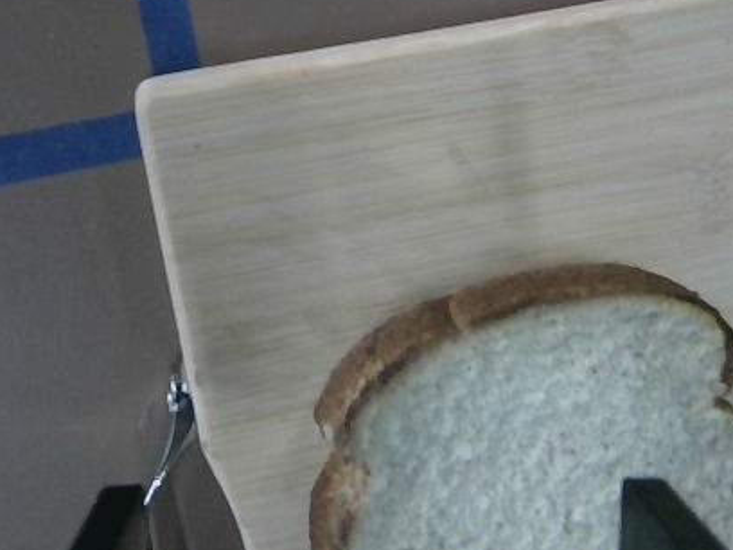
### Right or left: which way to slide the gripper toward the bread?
right

